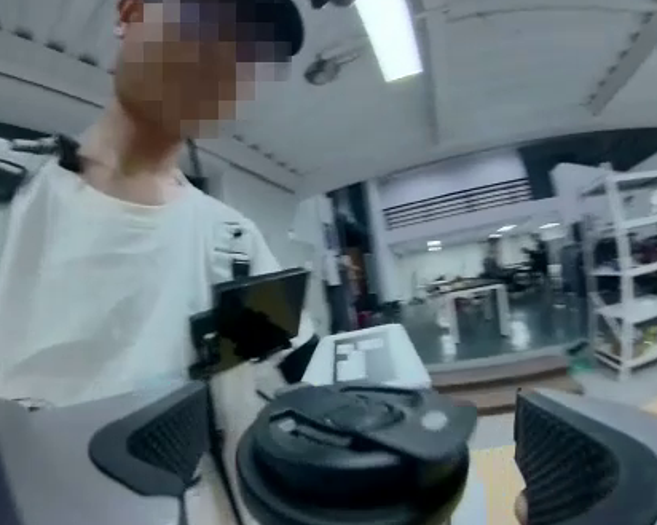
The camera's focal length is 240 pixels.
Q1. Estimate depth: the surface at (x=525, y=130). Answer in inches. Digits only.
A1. 77.4

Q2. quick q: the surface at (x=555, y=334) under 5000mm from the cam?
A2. yes

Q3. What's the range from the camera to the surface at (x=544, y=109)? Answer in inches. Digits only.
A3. 67.9

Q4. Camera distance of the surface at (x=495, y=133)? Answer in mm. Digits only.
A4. 2158

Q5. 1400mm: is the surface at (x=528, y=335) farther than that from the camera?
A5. yes

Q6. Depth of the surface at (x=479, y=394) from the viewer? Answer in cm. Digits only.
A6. 181.2

